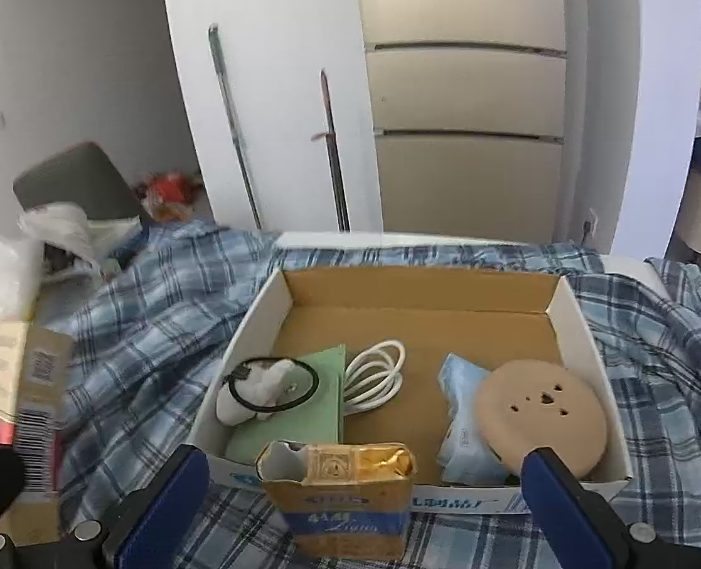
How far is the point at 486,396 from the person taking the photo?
0.633 ft

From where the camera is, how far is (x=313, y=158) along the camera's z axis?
1607mm

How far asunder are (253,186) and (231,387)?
1656mm

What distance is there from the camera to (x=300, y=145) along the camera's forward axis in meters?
1.581

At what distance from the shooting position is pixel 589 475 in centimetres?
17.0

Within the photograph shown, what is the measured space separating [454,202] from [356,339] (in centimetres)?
86.7

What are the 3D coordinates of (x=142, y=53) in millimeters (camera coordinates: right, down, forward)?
(-1698, -1975, 2426)

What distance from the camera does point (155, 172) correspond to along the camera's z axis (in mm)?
2881

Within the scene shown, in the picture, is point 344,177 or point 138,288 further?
point 344,177

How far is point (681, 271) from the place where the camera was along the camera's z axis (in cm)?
31.4

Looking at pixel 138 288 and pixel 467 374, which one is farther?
pixel 138 288

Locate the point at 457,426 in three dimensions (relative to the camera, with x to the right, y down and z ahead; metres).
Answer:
(0.057, 0.073, 0.187)

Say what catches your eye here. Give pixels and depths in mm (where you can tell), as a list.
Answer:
- blue tissue pack (458, 398): 202 mm
- opened gold pack (345, 517): 137 mm
- green sheet (301, 429): 196 mm
- white cable (373, 379)
- cardboard box (578, 325): 239 mm
- black hair tie (263, 391)

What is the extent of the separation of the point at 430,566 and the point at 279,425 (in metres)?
0.114

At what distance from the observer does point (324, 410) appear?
0.674 ft

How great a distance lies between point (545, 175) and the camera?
944mm

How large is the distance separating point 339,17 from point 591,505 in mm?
1600

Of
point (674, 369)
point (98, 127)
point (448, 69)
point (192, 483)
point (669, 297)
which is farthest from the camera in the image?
point (98, 127)
